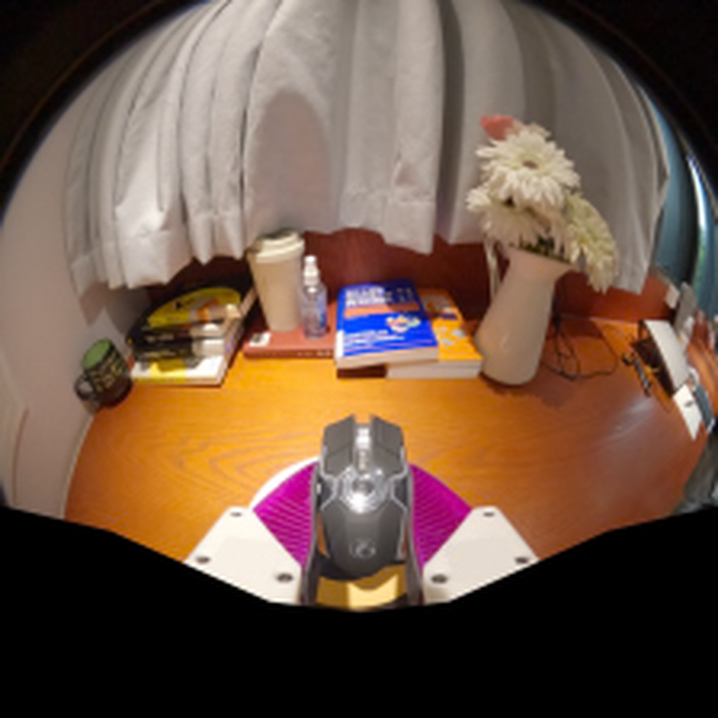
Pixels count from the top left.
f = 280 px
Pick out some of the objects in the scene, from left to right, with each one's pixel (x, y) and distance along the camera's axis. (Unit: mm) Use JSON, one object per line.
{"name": "yellow black book", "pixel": [206, 309], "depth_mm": 414}
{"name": "red book", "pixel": [261, 341], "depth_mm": 462}
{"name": "clear spray bottle", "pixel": [315, 293], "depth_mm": 410}
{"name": "blue book", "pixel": [376, 322], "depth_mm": 452}
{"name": "orange book", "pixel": [459, 357], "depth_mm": 412}
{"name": "white flower vase", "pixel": [511, 334], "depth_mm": 379}
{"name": "white flower", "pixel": [511, 225], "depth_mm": 260}
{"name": "white flower", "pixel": [524, 168], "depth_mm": 197}

